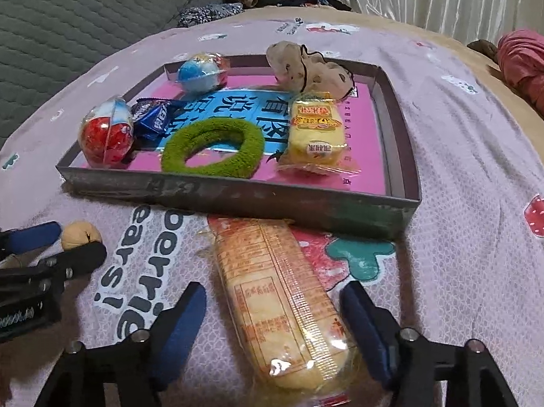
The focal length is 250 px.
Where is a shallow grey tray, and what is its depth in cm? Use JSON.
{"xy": [238, 197], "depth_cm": 14.3}
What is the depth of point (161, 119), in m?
0.215
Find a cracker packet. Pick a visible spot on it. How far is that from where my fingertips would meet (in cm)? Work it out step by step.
Where the fingertips would meet: at (277, 289), depth: about 12.9 cm
Cracker packet: at (278, 298), depth: about 9.1 cm
Forward = object depth - fingertip depth = 9.1 - 12.9 = -3.8 cm
Right of the fingertips: about 0.0 cm
Down from the fingertips: about -0.7 cm
Total distance = sqrt(forward^2 + right^2 + down^2) = sqrt((-3.8)^2 + 0.0^2 + (-0.7)^2) = 3.9 cm
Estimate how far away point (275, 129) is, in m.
0.208
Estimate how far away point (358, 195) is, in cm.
12.2
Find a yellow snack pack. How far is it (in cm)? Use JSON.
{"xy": [315, 132], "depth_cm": 15.7}
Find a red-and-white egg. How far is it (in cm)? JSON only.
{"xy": [107, 136], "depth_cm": 15.5}
